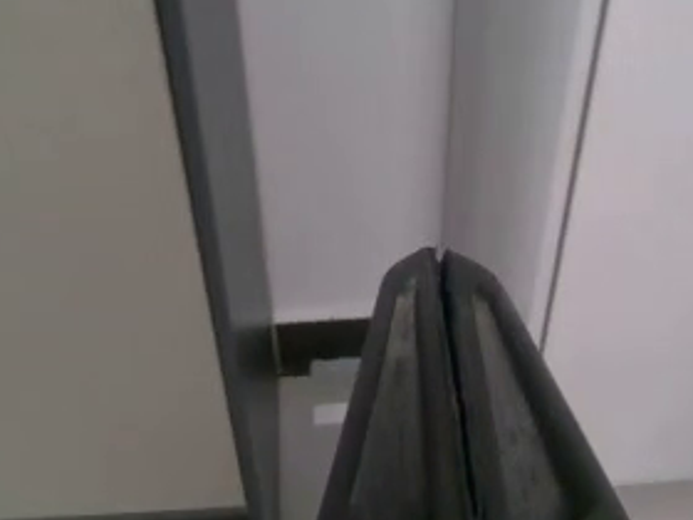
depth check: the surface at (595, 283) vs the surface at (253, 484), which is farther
the surface at (253, 484)
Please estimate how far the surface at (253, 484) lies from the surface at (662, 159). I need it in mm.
293 mm
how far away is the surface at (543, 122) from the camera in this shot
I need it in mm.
375 mm
